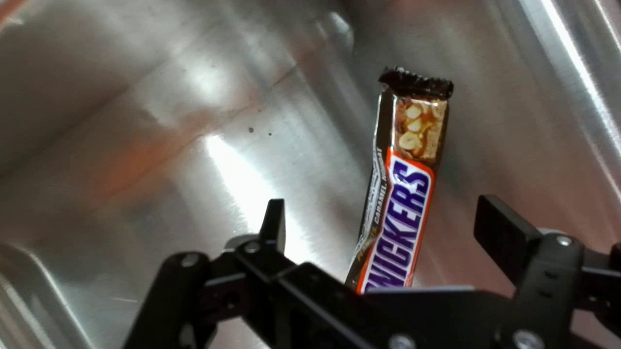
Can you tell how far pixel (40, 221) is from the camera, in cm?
21.7 cm

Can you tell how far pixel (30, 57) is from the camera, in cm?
10.0 cm

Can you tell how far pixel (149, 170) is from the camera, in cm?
20.3 cm

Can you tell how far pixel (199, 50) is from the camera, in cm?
18.1 cm

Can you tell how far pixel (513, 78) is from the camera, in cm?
15.9 cm

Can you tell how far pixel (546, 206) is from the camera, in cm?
16.8 cm

